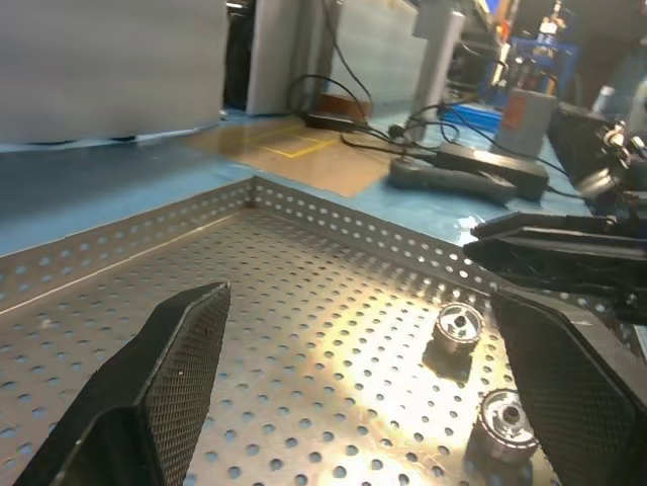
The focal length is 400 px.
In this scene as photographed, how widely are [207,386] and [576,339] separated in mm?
75

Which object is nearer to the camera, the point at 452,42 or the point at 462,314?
the point at 462,314

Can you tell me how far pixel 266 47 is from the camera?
0.871 metres

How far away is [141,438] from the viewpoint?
2.39 inches

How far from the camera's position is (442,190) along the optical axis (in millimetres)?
670

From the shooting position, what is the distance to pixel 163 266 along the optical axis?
0.337m

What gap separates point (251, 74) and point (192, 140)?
0.285m

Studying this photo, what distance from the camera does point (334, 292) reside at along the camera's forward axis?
1.144 ft

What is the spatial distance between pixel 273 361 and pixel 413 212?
35.5 centimetres

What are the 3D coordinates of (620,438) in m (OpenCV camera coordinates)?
(0.046, 0.030, 0.062)

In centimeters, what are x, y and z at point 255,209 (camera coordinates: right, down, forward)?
(-8.3, -4.6, 47.7)

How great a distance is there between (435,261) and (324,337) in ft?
0.550

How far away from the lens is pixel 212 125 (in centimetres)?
77.7

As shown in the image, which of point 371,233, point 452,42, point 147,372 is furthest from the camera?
point 452,42

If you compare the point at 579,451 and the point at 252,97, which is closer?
the point at 579,451

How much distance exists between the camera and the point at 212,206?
0.418 meters

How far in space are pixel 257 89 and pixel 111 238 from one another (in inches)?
27.02

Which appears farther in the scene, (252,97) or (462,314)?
(252,97)

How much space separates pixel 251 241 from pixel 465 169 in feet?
1.532

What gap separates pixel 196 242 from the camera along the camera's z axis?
0.383 m

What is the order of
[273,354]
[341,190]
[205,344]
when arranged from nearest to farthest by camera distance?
[205,344] → [273,354] → [341,190]

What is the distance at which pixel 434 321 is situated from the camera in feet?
1.094

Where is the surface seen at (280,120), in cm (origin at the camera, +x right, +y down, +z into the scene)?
(-10.5, -30.3, 94.8)
